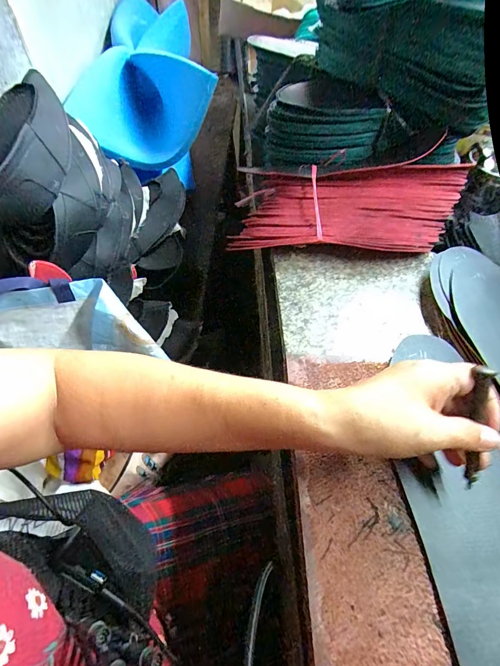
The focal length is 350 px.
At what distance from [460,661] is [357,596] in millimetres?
66

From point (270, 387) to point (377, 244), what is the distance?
0.277 metres

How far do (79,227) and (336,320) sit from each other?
0.473 meters

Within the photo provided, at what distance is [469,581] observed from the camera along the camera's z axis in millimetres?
242

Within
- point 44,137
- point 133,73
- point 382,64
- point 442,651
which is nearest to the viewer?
point 442,651

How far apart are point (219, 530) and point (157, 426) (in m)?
0.274

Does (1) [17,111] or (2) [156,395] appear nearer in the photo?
(2) [156,395]

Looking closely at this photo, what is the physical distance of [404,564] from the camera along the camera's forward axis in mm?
248

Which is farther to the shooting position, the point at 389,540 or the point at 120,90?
the point at 120,90

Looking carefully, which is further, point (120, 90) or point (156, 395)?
point (120, 90)

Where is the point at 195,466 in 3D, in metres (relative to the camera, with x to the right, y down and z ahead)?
(-0.083, 0.206, 0.536)

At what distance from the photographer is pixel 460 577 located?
243 millimetres

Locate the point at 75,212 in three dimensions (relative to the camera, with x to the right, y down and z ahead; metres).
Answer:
(-0.295, -0.204, 0.588)

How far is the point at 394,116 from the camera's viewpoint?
1.497ft

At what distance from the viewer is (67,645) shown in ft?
0.762

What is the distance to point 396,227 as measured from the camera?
440mm

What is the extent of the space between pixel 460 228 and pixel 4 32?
3.074 feet

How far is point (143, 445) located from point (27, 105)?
0.562 m

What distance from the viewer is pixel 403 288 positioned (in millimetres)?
436

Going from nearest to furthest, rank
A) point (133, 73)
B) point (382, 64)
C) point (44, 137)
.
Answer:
point (382, 64) < point (44, 137) < point (133, 73)

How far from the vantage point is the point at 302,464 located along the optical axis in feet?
0.929

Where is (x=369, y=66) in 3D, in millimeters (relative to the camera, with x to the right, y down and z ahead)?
(146, -324, 423)

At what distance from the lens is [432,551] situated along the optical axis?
0.830 ft
